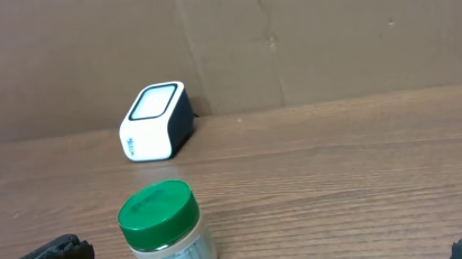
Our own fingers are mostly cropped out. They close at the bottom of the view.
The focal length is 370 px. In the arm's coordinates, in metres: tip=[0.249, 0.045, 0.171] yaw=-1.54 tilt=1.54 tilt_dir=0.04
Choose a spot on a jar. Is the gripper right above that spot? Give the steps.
Jar: at (162, 222)
Going straight down, the gripper lands: below the image
Error right in the image ≈ -0.120 m
Error up in the image ≈ 0.154 m
Image right, in the arm's axes = (cos(yaw), sin(yaw)) = (cos(-1.54), sin(-1.54)) = (0.031, -1.000)
Image up, in the arm's axes = (-sin(yaw), cos(yaw)) = (1.000, 0.031)
Move = error right × image right + error up × image up = -0.120 × (0.031, -1.000) + 0.154 × (1.000, 0.031) = (0.150, 0.125) m
New position = tip + move = (0.249, 0.045) + (0.150, 0.125) = (0.399, 0.170) m
Distance to move = √(0.150² + 0.125²) = 0.195 m
Lined up (within 0.02 m)? 0.195 ≥ 0.02, so no
